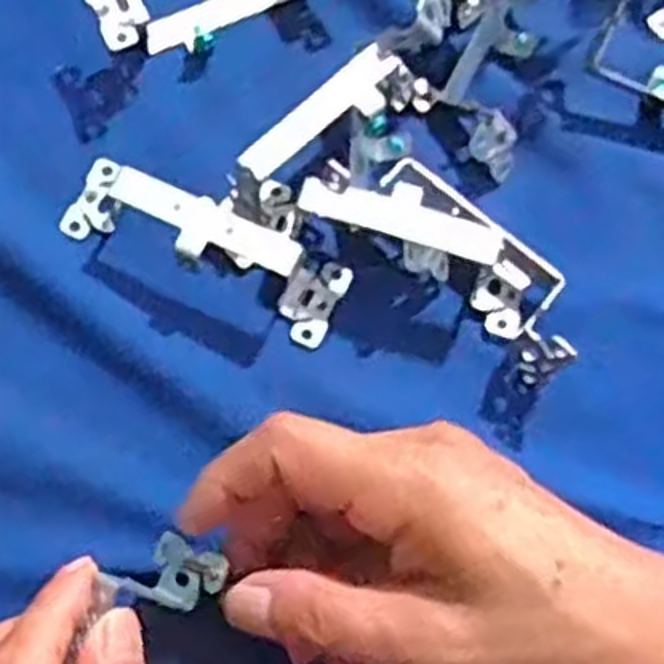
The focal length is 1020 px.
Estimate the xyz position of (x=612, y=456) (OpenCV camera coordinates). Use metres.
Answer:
(0.097, 0.044, 0.371)

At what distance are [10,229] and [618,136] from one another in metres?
0.233

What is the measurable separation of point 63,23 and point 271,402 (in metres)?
0.172

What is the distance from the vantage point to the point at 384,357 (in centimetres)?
37.5

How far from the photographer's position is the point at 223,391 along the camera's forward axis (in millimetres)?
361

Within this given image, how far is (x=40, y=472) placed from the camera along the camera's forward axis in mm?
344

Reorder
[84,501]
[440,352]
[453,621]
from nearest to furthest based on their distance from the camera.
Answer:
1. [453,621]
2. [84,501]
3. [440,352]

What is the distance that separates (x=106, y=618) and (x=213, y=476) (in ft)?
0.167

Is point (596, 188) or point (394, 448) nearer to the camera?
point (394, 448)

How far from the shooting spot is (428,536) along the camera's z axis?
0.278m

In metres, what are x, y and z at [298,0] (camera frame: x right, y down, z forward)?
(-0.014, -0.131, 0.416)

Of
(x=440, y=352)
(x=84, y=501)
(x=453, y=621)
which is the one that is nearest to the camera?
(x=453, y=621)

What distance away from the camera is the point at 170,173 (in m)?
0.390

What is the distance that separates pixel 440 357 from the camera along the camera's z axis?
37.8 centimetres

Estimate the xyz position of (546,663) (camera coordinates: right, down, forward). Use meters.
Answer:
(0.057, 0.089, 0.278)

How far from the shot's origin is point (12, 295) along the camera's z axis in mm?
362

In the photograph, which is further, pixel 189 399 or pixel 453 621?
pixel 189 399

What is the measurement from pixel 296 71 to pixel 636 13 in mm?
137

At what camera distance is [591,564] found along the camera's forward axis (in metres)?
0.285

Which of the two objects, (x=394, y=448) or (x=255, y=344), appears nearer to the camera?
(x=394, y=448)

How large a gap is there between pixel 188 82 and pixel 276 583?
0.674 ft

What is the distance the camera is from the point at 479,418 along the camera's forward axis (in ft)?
1.225

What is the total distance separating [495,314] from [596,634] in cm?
13.3
